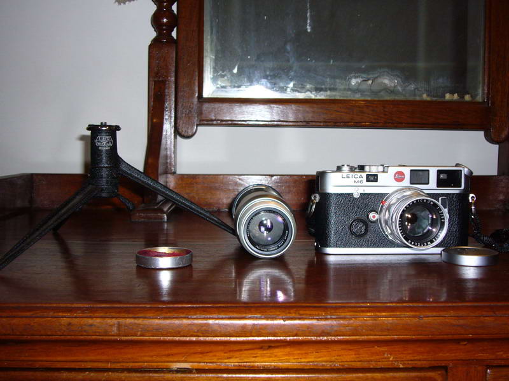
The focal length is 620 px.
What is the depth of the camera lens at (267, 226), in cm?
57.4
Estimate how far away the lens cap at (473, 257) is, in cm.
51.4
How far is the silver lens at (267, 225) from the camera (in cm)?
57.4
